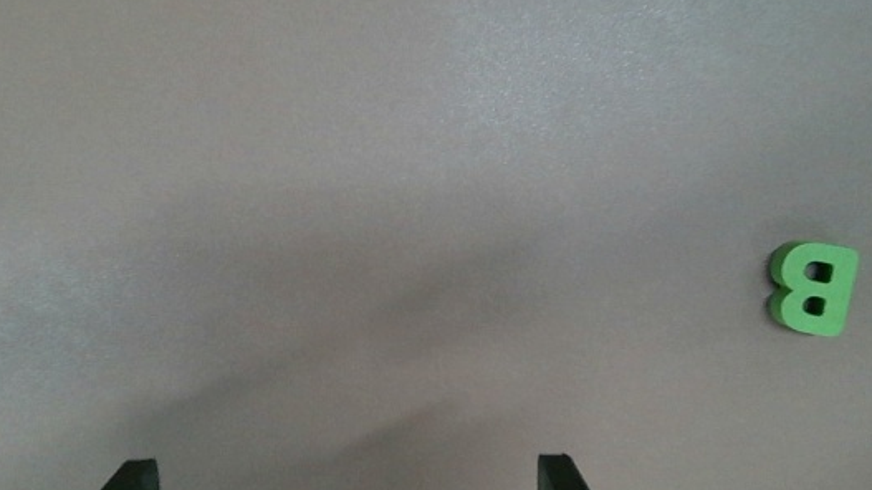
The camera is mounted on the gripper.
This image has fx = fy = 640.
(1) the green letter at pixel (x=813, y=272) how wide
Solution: 1.0in
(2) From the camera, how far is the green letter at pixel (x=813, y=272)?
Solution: 8.7in
